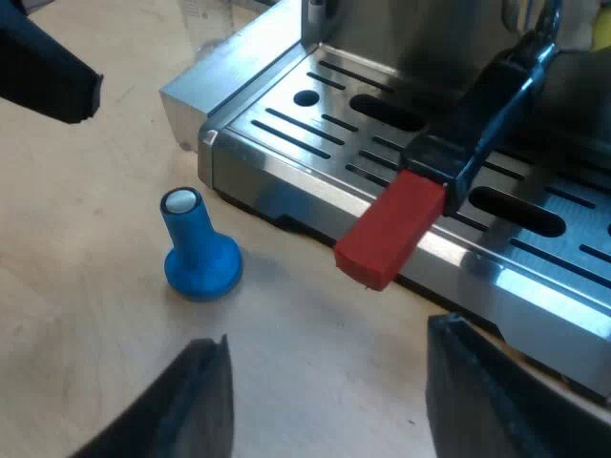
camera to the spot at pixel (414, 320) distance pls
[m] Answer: Looks like 0.360 metres.
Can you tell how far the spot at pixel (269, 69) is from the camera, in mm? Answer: 449 millimetres from the camera.
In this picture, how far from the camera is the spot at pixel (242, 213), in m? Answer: It's about 0.427 metres away.
